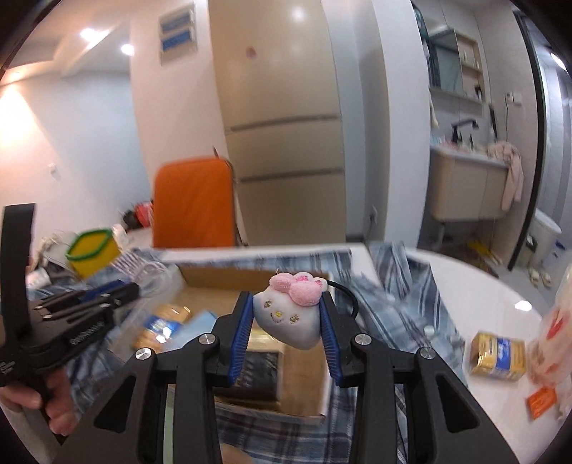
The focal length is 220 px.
I want to know how far the desk @ [465, 286] is from the camera. Give it in millimeters. Return JSON. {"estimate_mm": 262}
The point at [362, 75] or the plush toy @ [290, 313]: which one is nearer the camera? Return JSON. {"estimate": "plush toy @ [290, 313]"}
Distance between the plush toy @ [290, 313] and the point at [374, 112] please
Give it in millimeters. Return JSON. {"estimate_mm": 1301}
Depth check: which is nearer the camera, the point at [303, 324] or the point at [454, 207]? Return JSON. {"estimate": "point at [303, 324]"}
For this image, is the camera closer to the point at [120, 182] or not, when compared with the point at [374, 112]? Return JSON. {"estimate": false}
Please compare the point at [137, 200] and the point at [267, 200] and say which is nearer to the camera. Return JSON. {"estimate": "point at [267, 200]"}
what's the real distance the desk @ [465, 286] to the point at [454, 207]
Give it in millimeters. Return JSON. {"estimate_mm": 1108}
